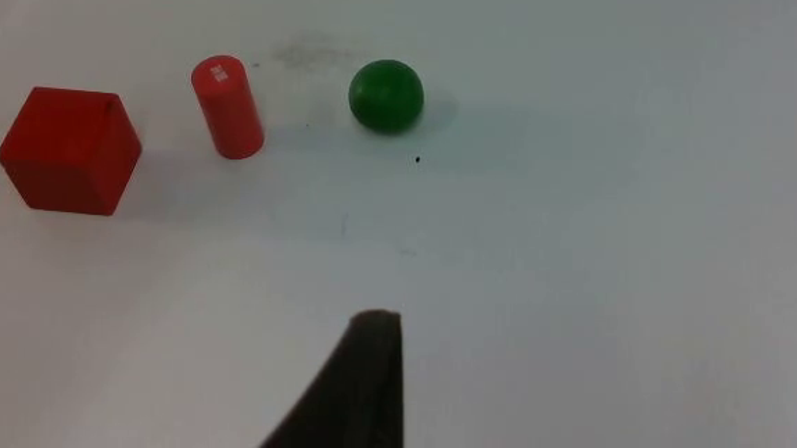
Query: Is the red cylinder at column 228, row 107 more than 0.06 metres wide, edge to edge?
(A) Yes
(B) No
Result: B
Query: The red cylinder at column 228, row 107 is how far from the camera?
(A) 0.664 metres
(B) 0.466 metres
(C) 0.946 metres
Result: B
